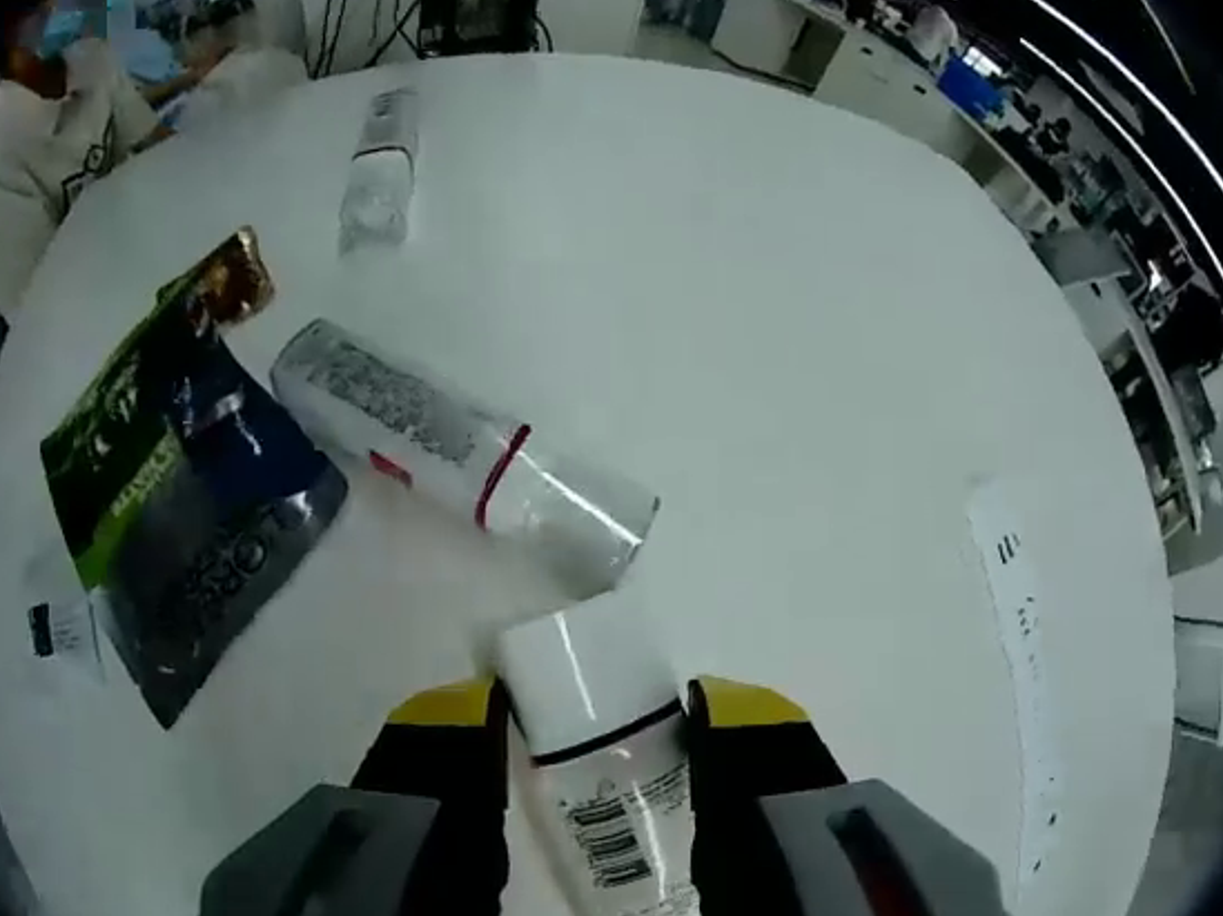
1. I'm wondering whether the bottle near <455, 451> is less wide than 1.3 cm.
no
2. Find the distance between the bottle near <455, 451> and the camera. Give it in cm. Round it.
about 12 cm
